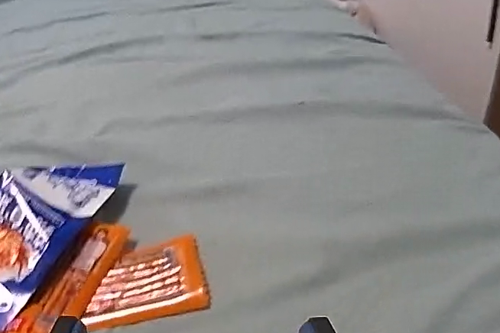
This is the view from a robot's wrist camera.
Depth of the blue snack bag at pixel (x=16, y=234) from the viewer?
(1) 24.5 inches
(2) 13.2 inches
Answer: (2) 13.2 inches
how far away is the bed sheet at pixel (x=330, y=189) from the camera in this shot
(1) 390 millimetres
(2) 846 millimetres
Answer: (1) 390 millimetres
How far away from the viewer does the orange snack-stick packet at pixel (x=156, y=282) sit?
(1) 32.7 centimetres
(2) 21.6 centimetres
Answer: (1) 32.7 centimetres
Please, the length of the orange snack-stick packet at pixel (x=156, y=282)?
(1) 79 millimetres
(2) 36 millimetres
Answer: (1) 79 millimetres
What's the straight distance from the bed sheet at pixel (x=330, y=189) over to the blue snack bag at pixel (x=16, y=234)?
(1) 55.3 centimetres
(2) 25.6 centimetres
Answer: (2) 25.6 centimetres
